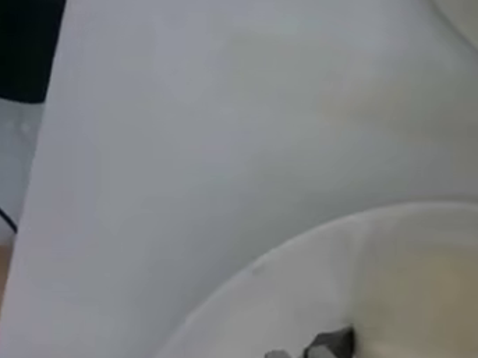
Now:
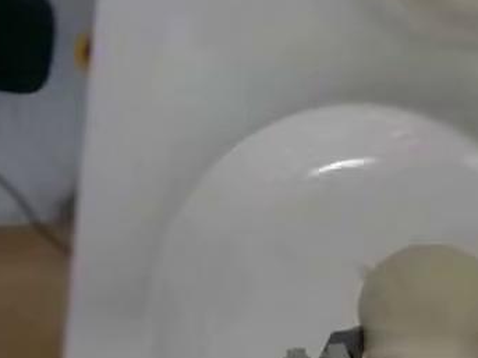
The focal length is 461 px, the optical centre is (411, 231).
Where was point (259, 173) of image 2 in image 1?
[285, 302]
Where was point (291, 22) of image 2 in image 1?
[355, 64]
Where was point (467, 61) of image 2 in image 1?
out of view
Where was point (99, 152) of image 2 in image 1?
[42, 249]
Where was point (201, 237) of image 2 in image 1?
out of view
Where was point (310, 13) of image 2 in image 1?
[383, 51]
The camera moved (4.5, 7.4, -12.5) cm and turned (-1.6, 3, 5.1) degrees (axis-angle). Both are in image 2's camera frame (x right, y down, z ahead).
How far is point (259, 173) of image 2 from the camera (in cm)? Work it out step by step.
Match in image 1: (285, 302)
Lens distortion: small
Without the rotation = (285, 302) rotated by (1.6, -3, -5.1) degrees = (266, 302)
Parallax in y = 302 − 173 = 129 px
Pixels from centre = 302 − 231 = 71 px
Depth = (focal length × move down − pixels from centre × move ahead) ÷ parallax = (461 × 7.4 − 71 × (-12.5)) ÷ 129 = (3411.4 − (-887.5)) ÷ 129 = 4298.9 ÷ 129 = 33.3 cm
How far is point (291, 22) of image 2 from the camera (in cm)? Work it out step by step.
Match in image 1: (355, 64)
Lens distortion: small
Without the rotation = (355, 64) rotated by (1.6, -3, -5.1) degrees = (314, 55)
Parallax in y = 55 − 22 = 33 px
Pixels from centre = 55 − 231 = -176 px
Depth = (focal length × move down − pixels from centre × move ahead) ÷ parallax = (461 × 7.4 − (-176) × (-12.5)) ÷ 33 = (3411.4 − 2200) ÷ 33 = 1211.4 ÷ 33 = 36.7 cm
